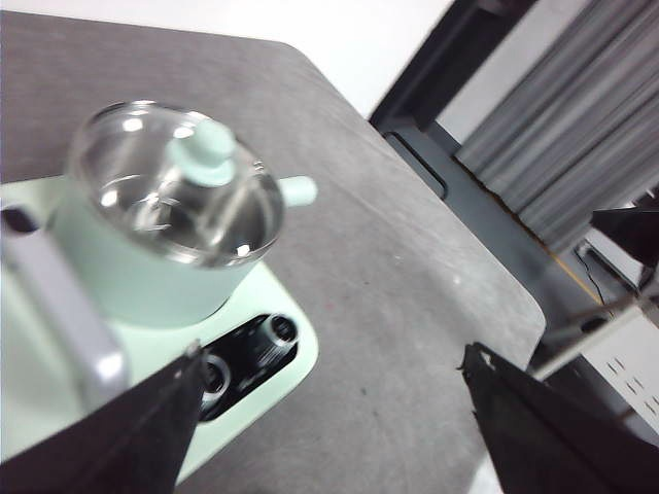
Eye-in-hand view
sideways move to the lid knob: left by 95 mm
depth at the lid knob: 327 mm
